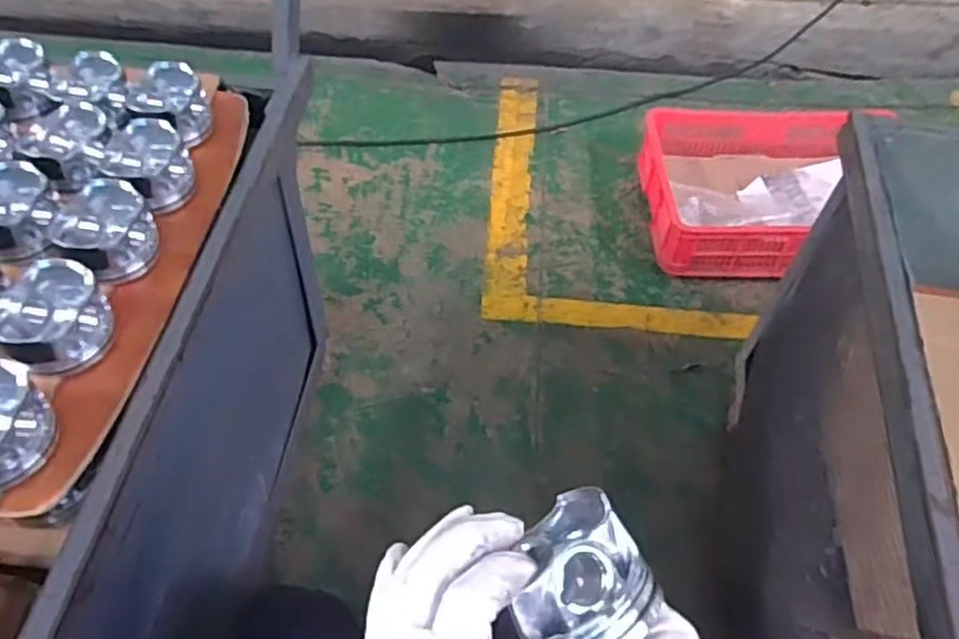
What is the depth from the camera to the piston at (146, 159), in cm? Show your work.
Opposite edges: (109, 137), (189, 196)
True span across the view ~ 9.6 cm
Span in the image = sqrt((189 - 109)**2 + (196 - 137)**2) = 99 px
Focal length ~ 670 px
Depth = focal length * true span / span in the image = 670 * 9.6 / 99 = 65.0 cm
